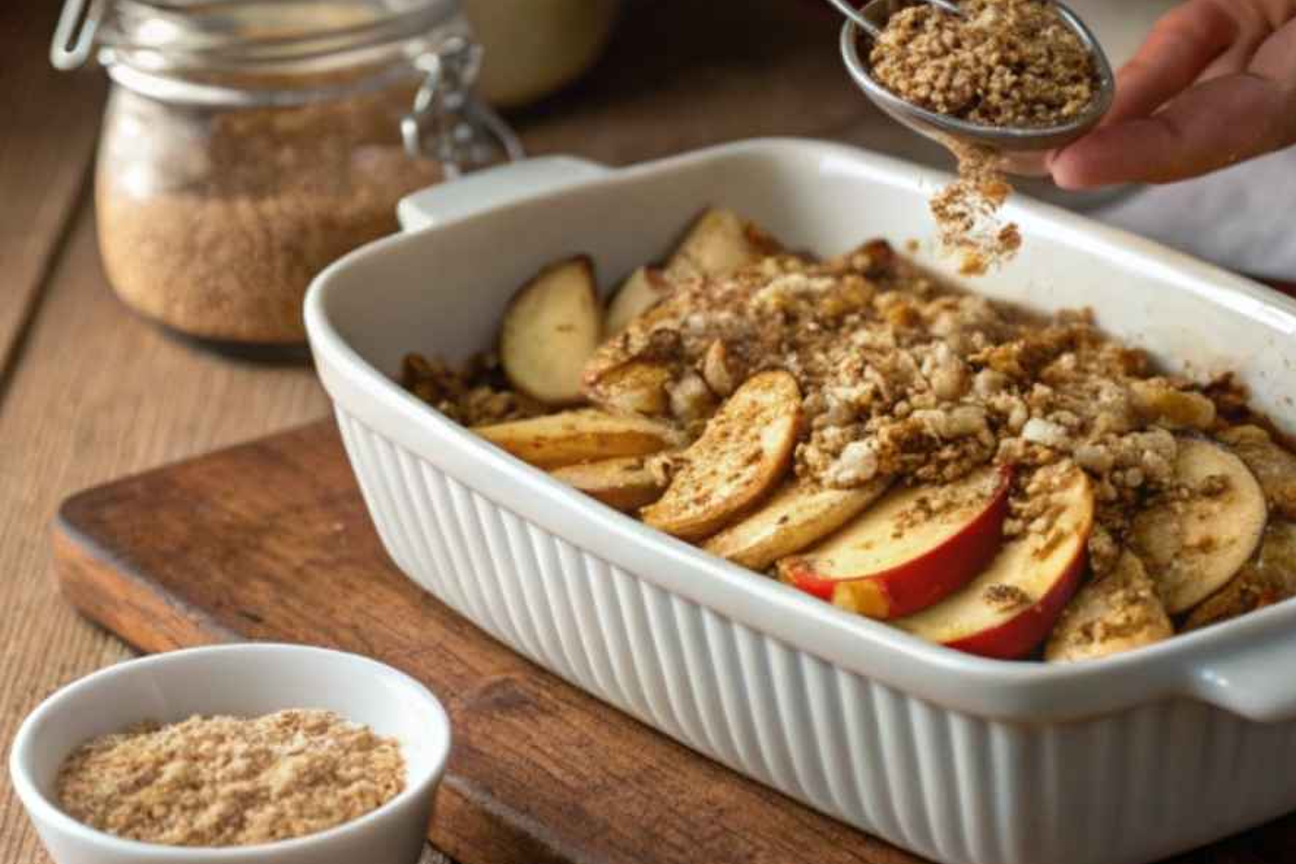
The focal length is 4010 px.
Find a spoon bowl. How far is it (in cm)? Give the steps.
Location: (950, 126)
Edge pixels: (849, 21), (1090, 126)
Size in the image = √((1090 - 849)² + (126 - 21)²) = 263 px
Actual size ≈ 5.7 cm
Depth = focal length × actual size / size in the image = 4010 × 5.7 / 263 = 86.9 cm
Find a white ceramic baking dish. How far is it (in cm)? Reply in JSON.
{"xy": [868, 676], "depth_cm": 77.1}
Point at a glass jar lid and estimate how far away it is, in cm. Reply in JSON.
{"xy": [288, 29], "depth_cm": 107.7}
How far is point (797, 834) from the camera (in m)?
0.808
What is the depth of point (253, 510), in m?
0.934
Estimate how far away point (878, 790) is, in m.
0.790
